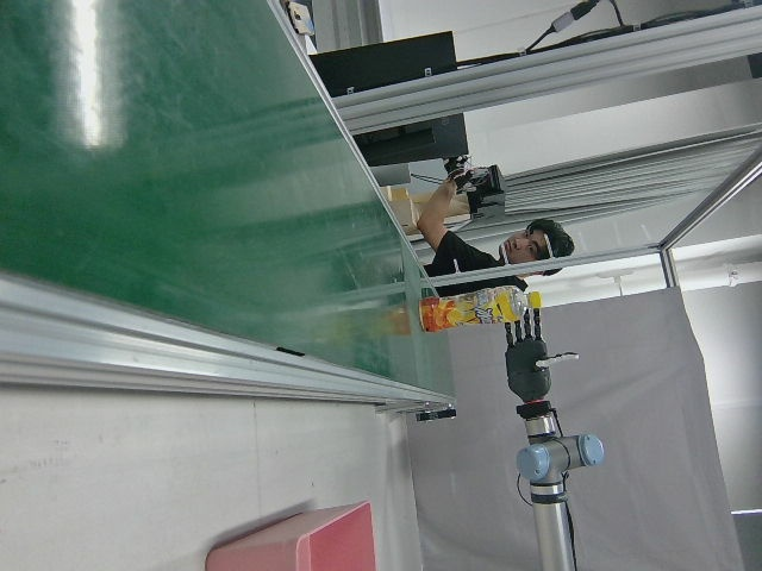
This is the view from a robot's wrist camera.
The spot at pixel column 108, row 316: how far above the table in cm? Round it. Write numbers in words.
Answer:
Zero centimetres.
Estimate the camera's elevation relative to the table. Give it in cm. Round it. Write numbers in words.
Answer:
Eleven centimetres.
